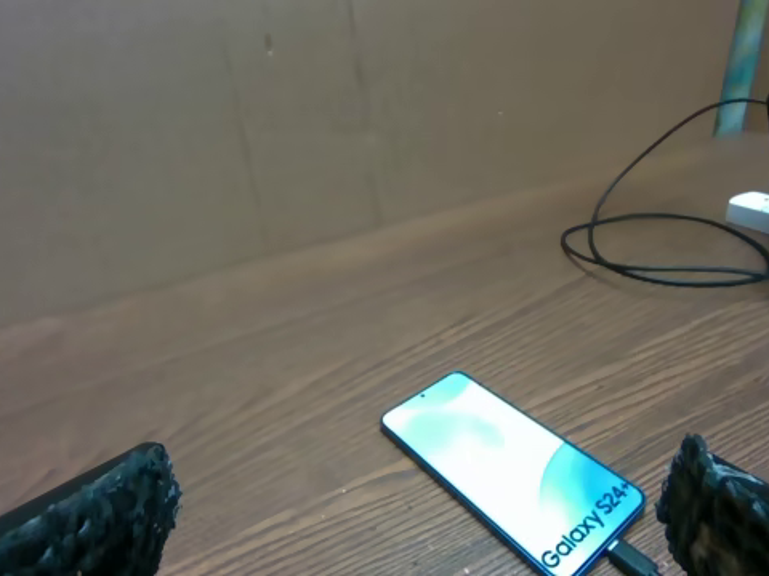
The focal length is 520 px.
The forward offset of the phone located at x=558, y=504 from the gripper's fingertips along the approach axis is 129 mm.
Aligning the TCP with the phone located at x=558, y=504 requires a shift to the right.
